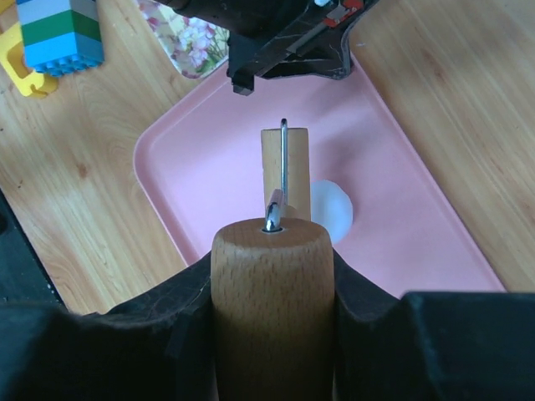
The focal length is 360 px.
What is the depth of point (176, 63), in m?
0.309
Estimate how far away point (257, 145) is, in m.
0.311
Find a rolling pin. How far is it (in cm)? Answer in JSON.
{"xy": [272, 279], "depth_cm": 8.2}
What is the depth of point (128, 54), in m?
0.343
